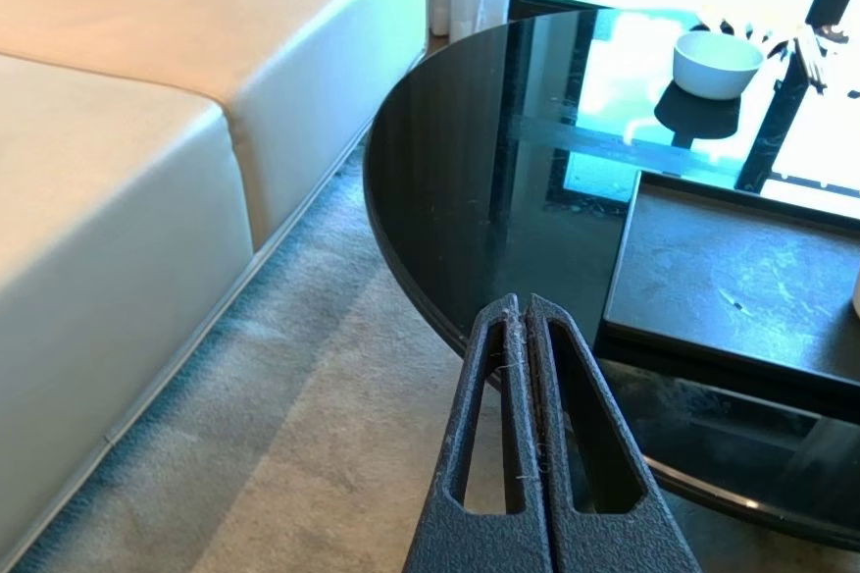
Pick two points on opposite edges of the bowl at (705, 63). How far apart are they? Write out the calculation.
Physical size ≈ 10.6 cm
Edges: (673, 56), (754, 74)
Apparent size = √((754 − 673)² + (74 − 56)²) = 83 px
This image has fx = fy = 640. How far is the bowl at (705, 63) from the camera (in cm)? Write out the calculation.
Distance = focal length × physical size / apparent size = 640 × 10.6 / 83 = 81.7 cm
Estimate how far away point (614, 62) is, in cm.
91.0
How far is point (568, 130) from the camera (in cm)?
75.9
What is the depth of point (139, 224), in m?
0.718
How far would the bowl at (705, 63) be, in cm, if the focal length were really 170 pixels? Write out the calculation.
Distance = focal length × physical size / apparent size = 170 × 10.6 / 83 = 21.7 cm
